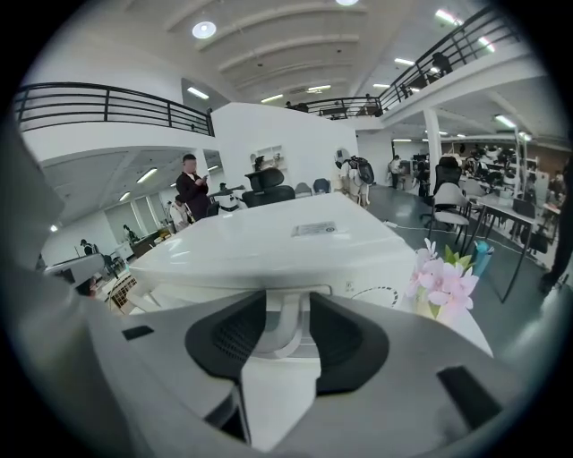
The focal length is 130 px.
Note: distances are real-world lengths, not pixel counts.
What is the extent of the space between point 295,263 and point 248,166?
4.15m

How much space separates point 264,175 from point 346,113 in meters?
5.74

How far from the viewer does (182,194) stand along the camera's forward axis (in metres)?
1.62

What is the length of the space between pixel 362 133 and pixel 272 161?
4.39m

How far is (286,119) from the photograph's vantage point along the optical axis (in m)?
3.12

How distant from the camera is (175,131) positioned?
7.245 feet

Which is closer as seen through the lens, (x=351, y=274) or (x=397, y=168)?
(x=351, y=274)

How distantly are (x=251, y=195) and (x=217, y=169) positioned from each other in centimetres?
588.1

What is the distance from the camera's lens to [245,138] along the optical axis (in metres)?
3.43

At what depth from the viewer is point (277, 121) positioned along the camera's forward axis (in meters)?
3.15

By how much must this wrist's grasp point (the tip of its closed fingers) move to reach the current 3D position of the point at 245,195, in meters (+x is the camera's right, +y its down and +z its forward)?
(-0.371, -0.323, 1.101)

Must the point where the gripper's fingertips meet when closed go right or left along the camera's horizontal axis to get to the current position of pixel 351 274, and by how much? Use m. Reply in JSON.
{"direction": "right", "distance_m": 0.056}

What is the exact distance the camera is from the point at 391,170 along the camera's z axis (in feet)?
16.50

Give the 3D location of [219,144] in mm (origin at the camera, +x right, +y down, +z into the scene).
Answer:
(-2113, -2542, 3649)

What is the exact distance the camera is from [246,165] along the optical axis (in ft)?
12.13

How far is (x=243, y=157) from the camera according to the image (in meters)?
3.64

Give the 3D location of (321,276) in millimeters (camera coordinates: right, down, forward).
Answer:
(27, 39, 95)

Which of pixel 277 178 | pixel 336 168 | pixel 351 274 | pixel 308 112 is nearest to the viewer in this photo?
pixel 351 274

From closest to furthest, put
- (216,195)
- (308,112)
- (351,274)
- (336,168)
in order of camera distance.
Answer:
(351,274) → (216,195) → (336,168) → (308,112)

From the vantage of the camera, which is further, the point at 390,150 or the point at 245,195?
the point at 390,150

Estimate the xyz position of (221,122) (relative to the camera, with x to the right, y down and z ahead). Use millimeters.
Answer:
(-2021, -3171, 3369)

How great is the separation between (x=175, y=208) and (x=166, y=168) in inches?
105.58

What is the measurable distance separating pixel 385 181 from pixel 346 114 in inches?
137.97

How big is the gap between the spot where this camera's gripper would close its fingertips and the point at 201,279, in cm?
7.4

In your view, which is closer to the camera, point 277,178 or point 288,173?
point 277,178

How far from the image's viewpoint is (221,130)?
3.46m
